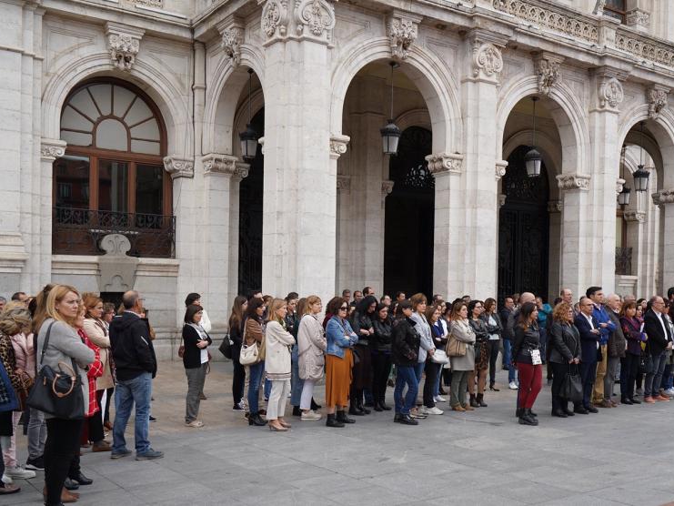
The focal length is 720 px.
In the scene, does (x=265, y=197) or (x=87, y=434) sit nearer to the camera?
(x=87, y=434)

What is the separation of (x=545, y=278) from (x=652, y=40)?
8.47 meters

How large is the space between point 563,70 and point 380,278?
6.93m

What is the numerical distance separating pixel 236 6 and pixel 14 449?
33.6 feet

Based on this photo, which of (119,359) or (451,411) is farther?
(451,411)

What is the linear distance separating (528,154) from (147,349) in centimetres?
1172

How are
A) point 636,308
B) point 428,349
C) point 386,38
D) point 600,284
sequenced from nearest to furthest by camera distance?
point 428,349
point 636,308
point 386,38
point 600,284

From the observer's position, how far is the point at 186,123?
16824 millimetres

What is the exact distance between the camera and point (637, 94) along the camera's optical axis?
19282mm

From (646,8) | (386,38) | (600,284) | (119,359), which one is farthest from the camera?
(646,8)

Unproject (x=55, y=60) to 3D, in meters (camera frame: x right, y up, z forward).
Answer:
(-5.83, 4.00, 15.21)

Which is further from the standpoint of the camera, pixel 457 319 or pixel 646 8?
pixel 646 8

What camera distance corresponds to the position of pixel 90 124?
16287 mm

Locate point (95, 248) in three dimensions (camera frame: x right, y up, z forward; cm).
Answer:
(-523, 9, 1589)

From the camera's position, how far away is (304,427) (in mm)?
9702

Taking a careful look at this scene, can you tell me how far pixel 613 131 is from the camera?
60.4 ft

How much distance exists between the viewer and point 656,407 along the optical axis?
11647mm

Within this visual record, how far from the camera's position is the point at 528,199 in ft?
78.9

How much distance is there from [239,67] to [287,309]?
20.5 feet

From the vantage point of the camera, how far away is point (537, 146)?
2325cm

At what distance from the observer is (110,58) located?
1576cm

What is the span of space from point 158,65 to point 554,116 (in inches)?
387

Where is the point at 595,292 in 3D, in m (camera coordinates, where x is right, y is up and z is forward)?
(4.17, -0.64, 11.50)
